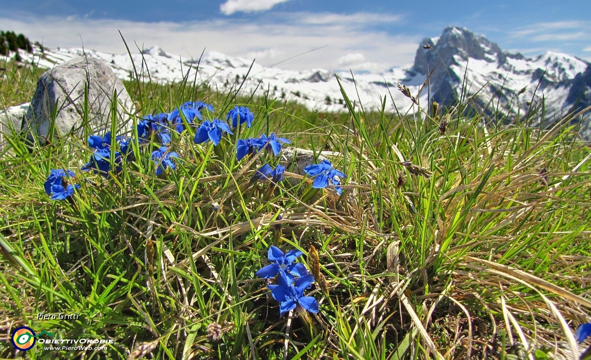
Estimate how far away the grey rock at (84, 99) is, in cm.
41.8
